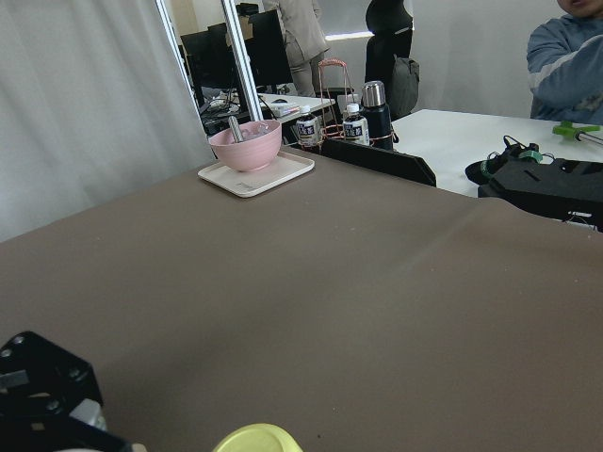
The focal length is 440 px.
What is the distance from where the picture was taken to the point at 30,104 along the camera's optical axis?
1.51 metres

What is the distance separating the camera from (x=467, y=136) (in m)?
1.34

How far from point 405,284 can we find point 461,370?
16.3 cm

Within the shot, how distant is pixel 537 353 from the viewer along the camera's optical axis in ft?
1.48

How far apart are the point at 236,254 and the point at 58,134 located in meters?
1.18

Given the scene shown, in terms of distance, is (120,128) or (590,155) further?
(120,128)

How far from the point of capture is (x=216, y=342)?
1.891ft

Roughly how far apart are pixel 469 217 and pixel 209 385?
48.1cm

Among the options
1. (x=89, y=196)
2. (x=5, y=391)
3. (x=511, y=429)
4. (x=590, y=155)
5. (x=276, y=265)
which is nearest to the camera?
(x=5, y=391)

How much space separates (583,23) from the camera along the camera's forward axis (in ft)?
4.43

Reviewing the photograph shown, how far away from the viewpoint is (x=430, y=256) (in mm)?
646

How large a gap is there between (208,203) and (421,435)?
29.55 inches

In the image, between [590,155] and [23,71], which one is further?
[23,71]

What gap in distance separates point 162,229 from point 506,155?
74.0 cm

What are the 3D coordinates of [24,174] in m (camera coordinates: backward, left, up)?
(-1.548, 0.989, 0.178)

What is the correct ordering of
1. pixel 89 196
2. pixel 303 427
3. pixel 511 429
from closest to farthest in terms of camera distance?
pixel 511 429
pixel 303 427
pixel 89 196

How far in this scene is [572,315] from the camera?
0.49m

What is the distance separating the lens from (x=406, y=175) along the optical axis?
35.90 inches

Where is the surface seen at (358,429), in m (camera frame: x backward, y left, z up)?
(-0.418, -0.054, -0.197)

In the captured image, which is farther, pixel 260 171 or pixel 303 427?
pixel 260 171

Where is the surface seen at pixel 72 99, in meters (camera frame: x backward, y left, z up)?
(-1.584, 0.840, 0.457)

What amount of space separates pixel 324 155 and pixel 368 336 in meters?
0.72

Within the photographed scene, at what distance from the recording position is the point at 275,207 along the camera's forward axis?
0.92 meters
